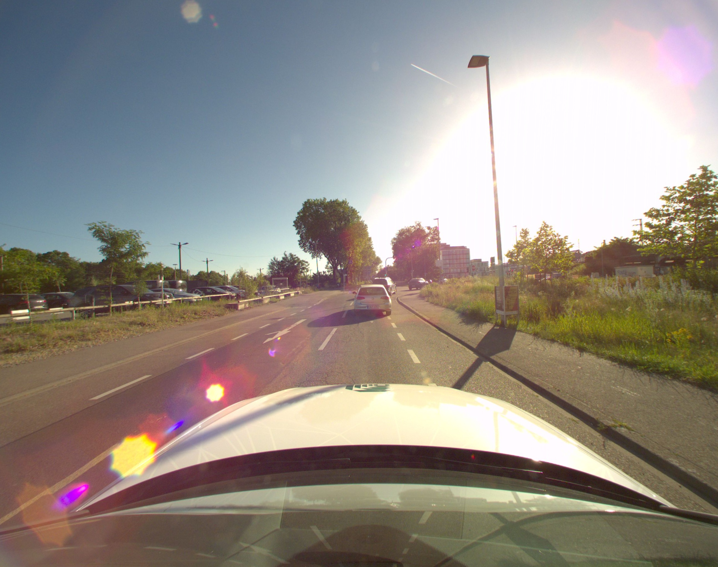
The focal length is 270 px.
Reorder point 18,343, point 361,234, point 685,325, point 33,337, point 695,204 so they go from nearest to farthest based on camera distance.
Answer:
point 685,325
point 18,343
point 33,337
point 695,204
point 361,234

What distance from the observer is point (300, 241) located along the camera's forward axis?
7566cm

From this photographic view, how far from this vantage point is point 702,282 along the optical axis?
10145 mm

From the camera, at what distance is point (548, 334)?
644cm

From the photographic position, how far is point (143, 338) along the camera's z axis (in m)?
8.75

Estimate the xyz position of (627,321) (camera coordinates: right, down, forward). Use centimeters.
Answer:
(571, 85, 581)

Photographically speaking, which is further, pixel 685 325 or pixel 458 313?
pixel 458 313

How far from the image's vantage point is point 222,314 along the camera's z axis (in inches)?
578

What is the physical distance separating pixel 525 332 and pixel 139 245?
1574 centimetres

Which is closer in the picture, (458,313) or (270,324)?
(270,324)

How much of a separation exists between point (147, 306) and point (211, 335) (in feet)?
19.1

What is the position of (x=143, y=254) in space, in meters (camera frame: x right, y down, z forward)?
(-10.61, -1.29, 12.94)

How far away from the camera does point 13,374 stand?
5400mm

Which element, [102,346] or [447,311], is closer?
[102,346]

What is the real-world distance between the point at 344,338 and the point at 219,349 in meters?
3.18

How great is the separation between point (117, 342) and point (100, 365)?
8.97 feet

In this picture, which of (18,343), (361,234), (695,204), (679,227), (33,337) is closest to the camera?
(18,343)

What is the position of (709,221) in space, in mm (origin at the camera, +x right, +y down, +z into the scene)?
(12945, -2246, 10071)

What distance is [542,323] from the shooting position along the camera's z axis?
7.81m

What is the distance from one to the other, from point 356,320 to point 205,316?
8495 mm

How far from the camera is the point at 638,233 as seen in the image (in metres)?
12.7

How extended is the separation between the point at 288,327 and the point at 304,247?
223 ft

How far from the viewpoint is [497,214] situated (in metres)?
8.64
